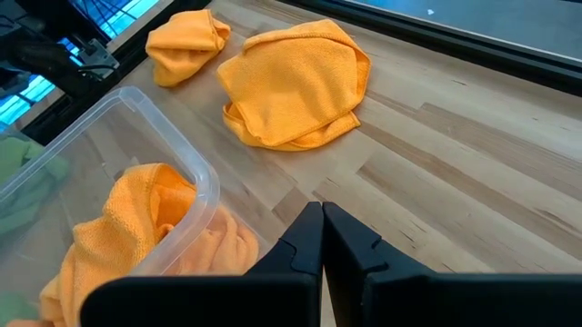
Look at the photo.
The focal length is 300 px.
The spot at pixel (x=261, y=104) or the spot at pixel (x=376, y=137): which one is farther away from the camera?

The spot at pixel (x=261, y=104)

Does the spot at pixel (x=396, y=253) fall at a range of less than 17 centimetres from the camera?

Yes

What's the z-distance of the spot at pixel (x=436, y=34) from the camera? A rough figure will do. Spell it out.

Thirty-five centimetres

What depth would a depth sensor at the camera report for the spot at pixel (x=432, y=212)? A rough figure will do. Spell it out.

Twenty-seven centimetres

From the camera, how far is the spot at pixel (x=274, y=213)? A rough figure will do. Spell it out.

Thirty-two centimetres

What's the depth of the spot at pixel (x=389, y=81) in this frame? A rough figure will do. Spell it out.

Thirty-six centimetres

